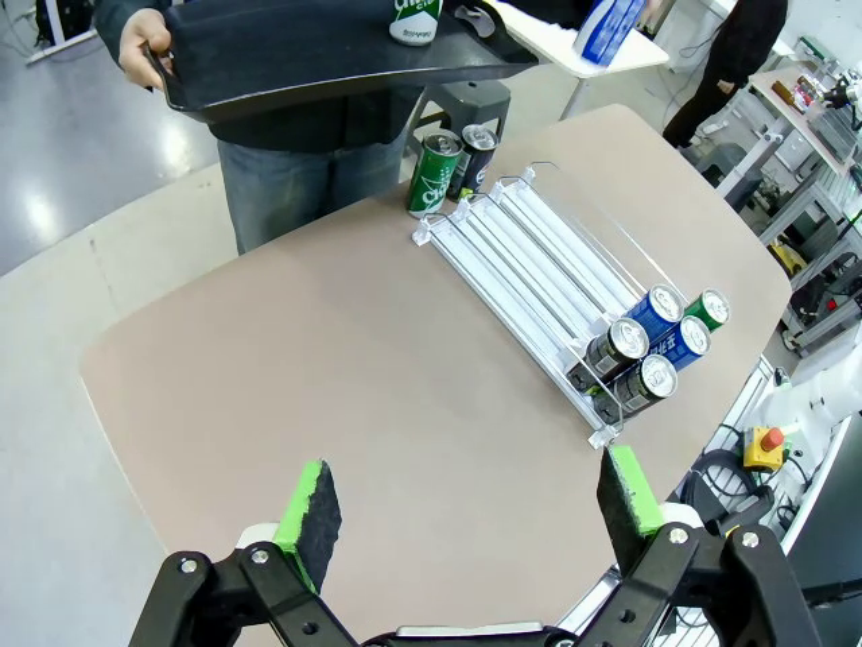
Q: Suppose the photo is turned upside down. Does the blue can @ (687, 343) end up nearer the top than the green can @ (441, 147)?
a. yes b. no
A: a. yes
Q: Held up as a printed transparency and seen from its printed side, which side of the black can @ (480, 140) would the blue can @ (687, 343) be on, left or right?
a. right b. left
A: a. right
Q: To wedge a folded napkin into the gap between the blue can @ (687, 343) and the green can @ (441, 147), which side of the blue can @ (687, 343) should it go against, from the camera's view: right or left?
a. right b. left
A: b. left
